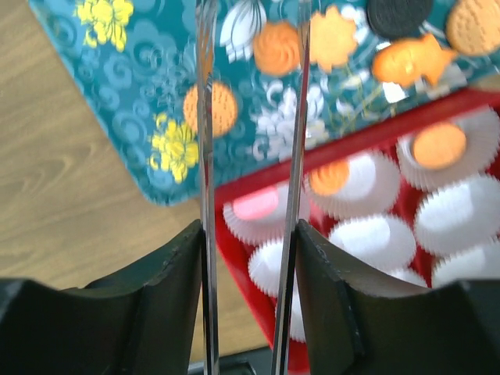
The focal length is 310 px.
Q: Pick whichever of the white paper cup at [457, 218] and the round orange cookie at [440, 144] is closer to the fingertips. Format: JSON
A: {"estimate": "round orange cookie"}
Q: Right or left: which way to slide the gripper toward the round tan cookie at [473, 25]? Format: JSON
A: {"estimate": "right"}
Q: how far is the swirly orange cookie at [276, 55] off the gripper centerline, left or right in inches? Format: JSON Use signs: + is left.
A: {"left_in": -0.9}
Q: Looking down the gripper's axis, how far ahead of the tips is the swirly orange cookie at [276, 55] in inches? Format: JSON
A: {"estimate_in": 6.2}
